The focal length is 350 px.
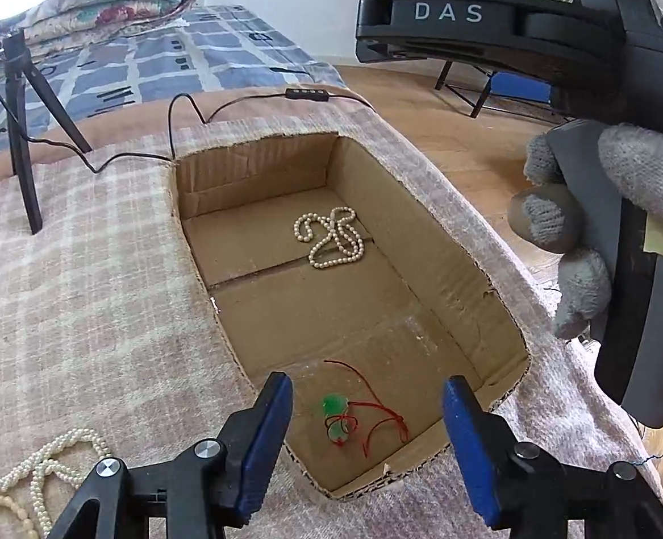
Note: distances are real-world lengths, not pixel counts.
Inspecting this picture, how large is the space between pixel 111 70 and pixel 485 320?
802 millimetres

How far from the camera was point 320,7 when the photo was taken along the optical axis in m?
1.32

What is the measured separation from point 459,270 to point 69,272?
0.32 m

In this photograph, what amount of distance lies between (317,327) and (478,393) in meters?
0.12

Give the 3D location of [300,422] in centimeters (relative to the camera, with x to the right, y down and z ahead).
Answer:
(-2.0, 9.3, 19.9)

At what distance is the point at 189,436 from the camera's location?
184mm

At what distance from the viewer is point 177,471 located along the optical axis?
0.07 m

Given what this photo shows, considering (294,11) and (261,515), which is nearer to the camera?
(261,515)

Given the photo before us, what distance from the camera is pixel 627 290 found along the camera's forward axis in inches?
3.50

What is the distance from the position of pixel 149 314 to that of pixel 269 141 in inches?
6.71

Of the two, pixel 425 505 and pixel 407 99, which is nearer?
pixel 425 505

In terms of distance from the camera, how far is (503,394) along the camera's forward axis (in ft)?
0.58

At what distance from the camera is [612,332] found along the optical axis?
3.79 inches

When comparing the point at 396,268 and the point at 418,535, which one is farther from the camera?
the point at 396,268

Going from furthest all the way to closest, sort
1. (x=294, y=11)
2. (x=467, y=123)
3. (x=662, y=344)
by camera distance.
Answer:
(x=467, y=123) → (x=294, y=11) → (x=662, y=344)

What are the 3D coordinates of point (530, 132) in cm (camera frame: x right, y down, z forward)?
(116.2, -84.7, 173.5)

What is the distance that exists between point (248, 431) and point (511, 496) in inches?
2.67

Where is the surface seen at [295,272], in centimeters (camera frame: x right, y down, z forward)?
(-2.8, 0.2, 27.5)

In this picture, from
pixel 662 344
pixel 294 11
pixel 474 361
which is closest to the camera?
pixel 662 344

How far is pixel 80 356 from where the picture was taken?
0.20m

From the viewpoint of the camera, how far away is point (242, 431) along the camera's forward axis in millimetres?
85

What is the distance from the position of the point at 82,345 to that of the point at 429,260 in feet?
0.90

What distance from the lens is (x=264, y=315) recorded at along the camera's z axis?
0.804 ft
